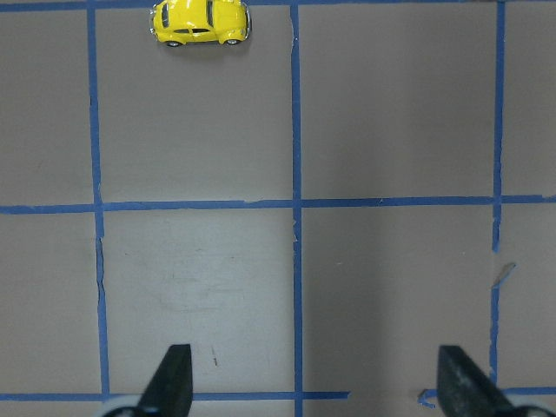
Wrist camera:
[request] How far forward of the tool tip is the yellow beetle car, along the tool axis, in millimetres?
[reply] 316 millimeters
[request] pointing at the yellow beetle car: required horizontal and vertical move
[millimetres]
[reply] 125 millimeters left; 237 millimeters up
